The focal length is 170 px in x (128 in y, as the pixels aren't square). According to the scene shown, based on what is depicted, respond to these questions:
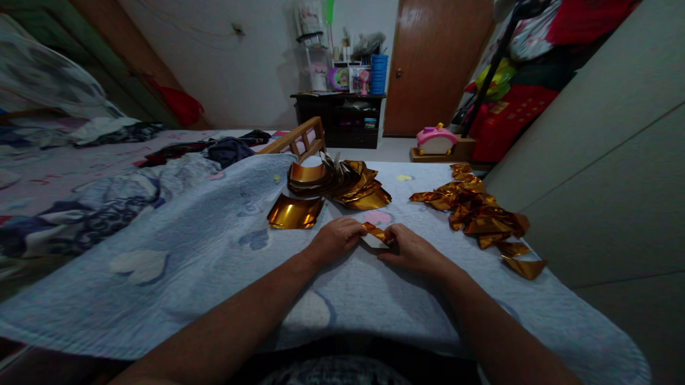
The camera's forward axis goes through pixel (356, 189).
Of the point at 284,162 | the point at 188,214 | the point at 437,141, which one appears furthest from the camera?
the point at 437,141

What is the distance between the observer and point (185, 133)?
1226mm

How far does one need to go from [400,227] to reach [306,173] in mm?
317

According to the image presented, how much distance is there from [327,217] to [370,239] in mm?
137

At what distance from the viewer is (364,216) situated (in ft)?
1.38

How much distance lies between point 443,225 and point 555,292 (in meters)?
0.21

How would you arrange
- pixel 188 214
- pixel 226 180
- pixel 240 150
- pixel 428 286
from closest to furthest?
pixel 428 286 → pixel 188 214 → pixel 226 180 → pixel 240 150

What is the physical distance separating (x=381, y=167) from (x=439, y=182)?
22.7 centimetres

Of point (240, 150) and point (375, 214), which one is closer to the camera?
point (375, 214)

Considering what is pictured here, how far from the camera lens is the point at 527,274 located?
29.8cm

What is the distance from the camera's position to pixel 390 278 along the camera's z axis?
0.972 ft

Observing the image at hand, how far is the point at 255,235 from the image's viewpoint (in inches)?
14.80

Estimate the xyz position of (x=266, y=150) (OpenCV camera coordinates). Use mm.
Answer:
(-329, -191, 609)

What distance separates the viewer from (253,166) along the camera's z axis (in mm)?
513

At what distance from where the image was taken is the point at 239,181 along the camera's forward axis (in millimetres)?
462

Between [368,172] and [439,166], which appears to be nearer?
[368,172]

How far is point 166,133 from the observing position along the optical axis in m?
1.25

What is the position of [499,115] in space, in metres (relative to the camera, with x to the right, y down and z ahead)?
(0.779, -0.537, 0.901)

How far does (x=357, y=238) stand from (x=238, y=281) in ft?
0.77

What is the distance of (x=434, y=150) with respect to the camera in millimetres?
1147

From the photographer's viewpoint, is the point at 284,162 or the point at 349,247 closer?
the point at 349,247

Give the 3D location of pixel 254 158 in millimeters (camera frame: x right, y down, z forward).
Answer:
(-325, -133, 529)

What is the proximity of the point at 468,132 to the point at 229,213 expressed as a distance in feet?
4.56
